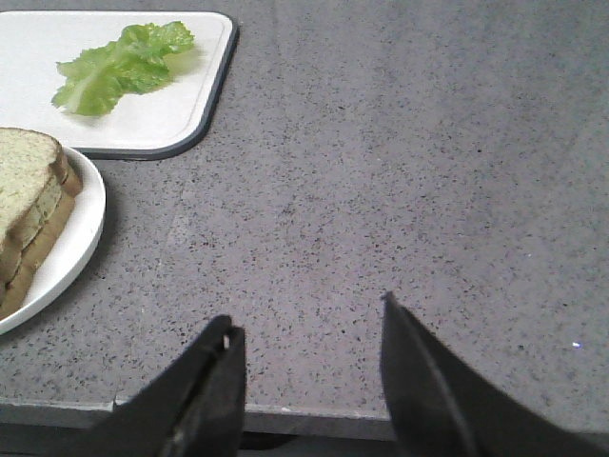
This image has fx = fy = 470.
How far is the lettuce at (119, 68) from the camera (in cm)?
44.9
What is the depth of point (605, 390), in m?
0.258
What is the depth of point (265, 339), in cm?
28.4
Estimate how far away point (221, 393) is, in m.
0.091
